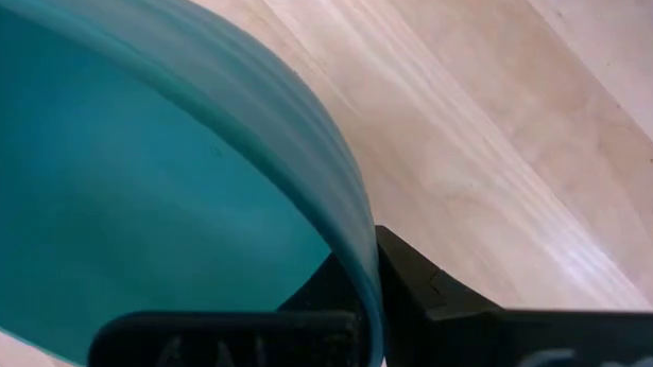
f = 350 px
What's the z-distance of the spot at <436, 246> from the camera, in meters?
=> I'd say 0.183 m.
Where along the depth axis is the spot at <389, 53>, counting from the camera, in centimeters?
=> About 17.3 cm.
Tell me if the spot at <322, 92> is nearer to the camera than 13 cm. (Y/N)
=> N
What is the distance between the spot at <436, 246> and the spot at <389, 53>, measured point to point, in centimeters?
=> Roughly 10.4 cm in a straight line.
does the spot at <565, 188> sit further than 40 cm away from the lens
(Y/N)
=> N
